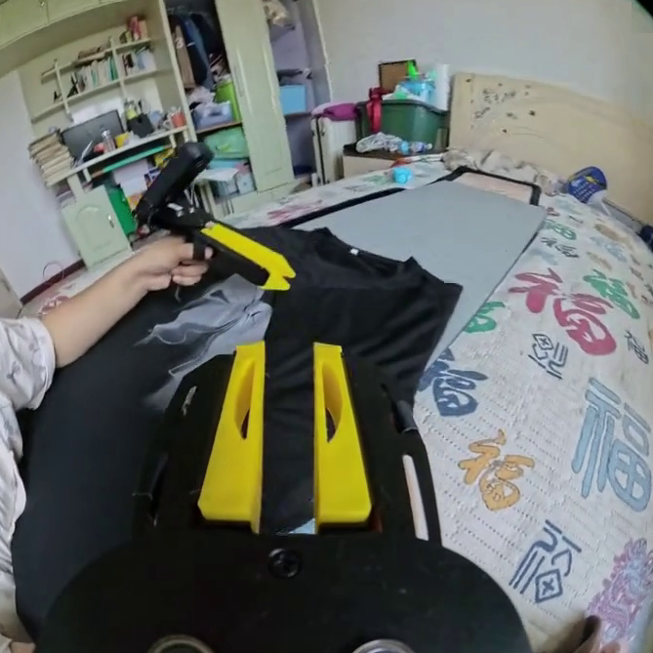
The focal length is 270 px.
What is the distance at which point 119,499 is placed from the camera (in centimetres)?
23.2

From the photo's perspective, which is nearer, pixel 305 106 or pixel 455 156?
pixel 455 156

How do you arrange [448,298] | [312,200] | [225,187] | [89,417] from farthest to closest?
[225,187] → [312,200] → [448,298] → [89,417]

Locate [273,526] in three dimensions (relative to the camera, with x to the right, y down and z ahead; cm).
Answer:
(-4.9, 20.6, 23.4)

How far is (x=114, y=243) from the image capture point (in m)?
2.39

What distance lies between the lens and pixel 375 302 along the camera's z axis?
0.48 m

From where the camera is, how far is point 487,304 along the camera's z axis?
0.50 metres

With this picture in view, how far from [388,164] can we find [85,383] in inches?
91.25

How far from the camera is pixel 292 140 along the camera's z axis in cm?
318.3

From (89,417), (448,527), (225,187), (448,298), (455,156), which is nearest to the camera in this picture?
(448,527)

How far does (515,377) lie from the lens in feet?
1.20

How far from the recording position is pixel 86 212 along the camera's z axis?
6.670ft

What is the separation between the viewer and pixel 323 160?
2705 millimetres

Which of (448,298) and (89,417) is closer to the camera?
(89,417)

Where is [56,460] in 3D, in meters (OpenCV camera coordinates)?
(-0.411, 0.200, 0.255)

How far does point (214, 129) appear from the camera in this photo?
2.49 m

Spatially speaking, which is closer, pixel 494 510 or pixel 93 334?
pixel 494 510

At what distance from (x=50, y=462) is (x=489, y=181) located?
2166 mm

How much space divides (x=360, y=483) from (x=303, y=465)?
9.81 inches

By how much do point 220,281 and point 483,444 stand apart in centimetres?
57.7

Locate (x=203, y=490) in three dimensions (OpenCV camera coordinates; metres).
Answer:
(-0.030, 0.041, 0.056)

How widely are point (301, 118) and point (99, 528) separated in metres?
4.15

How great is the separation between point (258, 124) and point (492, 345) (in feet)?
11.17
